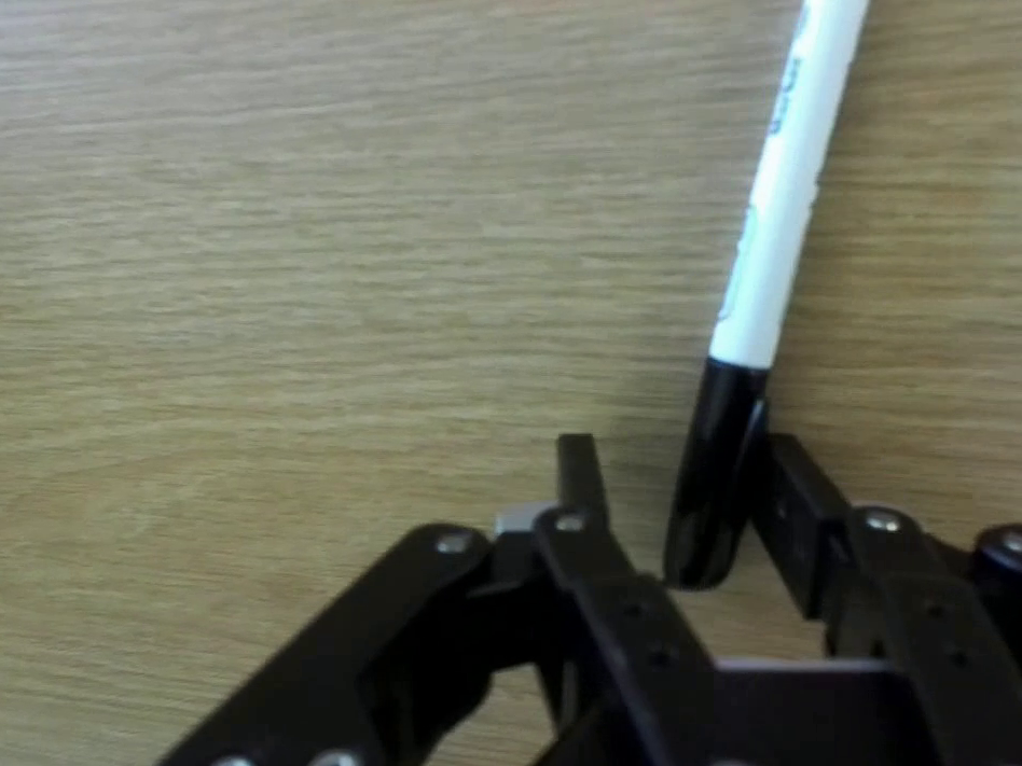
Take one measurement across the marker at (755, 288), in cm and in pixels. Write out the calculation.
Actual size ≈ 1.2 cm
Opposite edges: (727, 281), (789, 297)
Size in pixels = √((789 − 727)² + (297 − 281)²) = 64 px
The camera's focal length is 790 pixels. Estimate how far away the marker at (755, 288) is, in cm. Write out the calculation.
Distance = focal length × actual size ÷ size in pixels = 790 × 1.2 ÷ 64 = 14.8 cm
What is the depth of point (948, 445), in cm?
16.4
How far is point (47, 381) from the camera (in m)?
0.22
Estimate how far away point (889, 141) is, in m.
0.16
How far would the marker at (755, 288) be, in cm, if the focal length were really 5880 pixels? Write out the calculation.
Distance = focal length × actual size ÷ size in pixels = 5880 × 1.2 ÷ 64 = 110.2 cm
